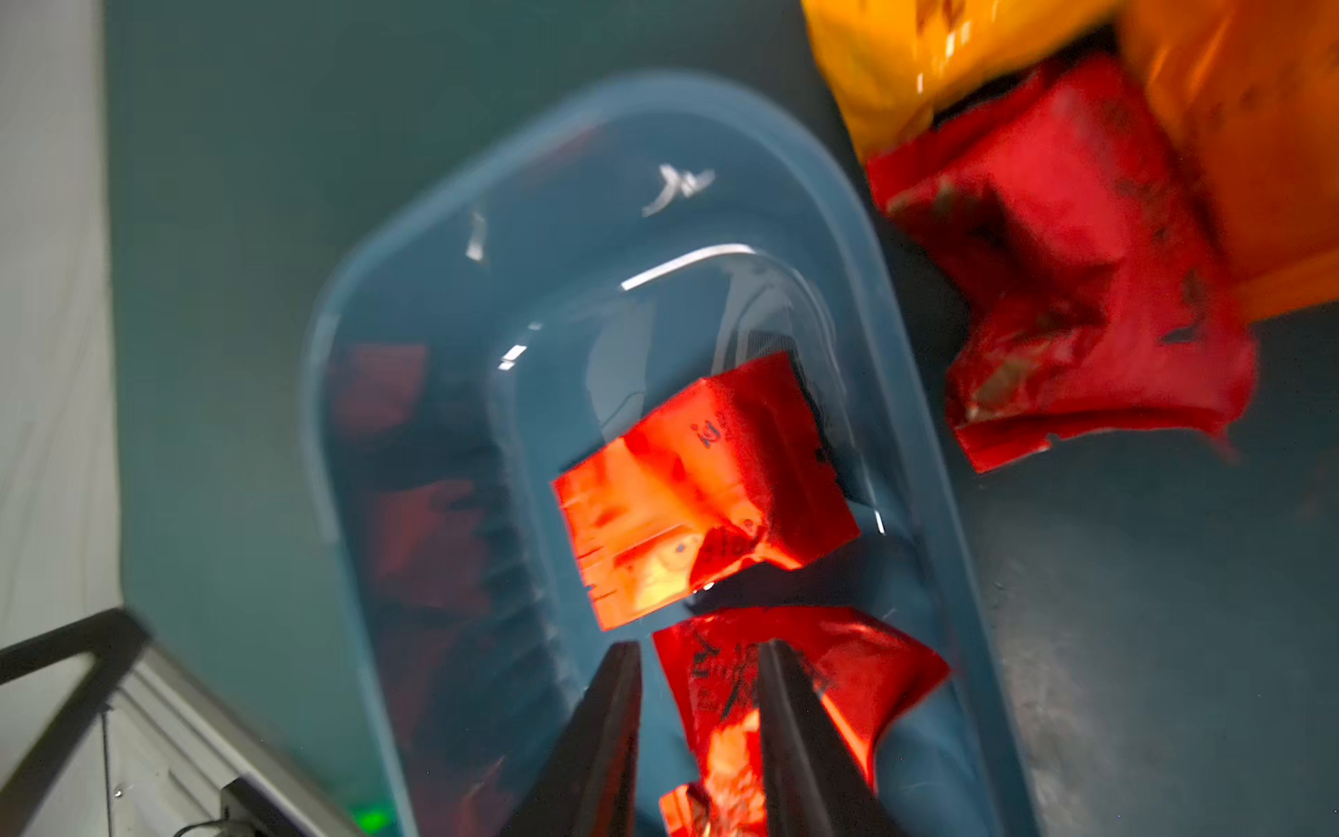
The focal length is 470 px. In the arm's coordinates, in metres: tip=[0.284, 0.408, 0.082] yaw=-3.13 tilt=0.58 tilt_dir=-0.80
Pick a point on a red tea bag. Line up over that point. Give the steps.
Red tea bag: at (870, 667)
Spot straight below the gripper: (730, 605)
Offset right in the image ≈ 0.036 m
Offset up in the image ≈ -0.004 m
Image right, in the arm's axes = (cos(yaw), sin(yaw)) = (cos(-3.13), sin(-3.13)) = (-1.000, -0.012)
Image up, in the arm's axes = (-sin(yaw), cos(yaw)) = (0.012, -1.000)
Move = offset right * image right + offset up * image up = 0.036 * (-1.000, -0.012) + (-0.004) * (0.012, -1.000) = (-0.036, 0.004) m
Goal = tip + move = (0.284, 0.408) + (-0.036, 0.004) = (0.248, 0.412) m
Distance to move = sqrt((-0.036)^2 + 0.004^2) = 0.036 m
Already lined up (within 0.02 m)? 0.036 >= 0.02, so no
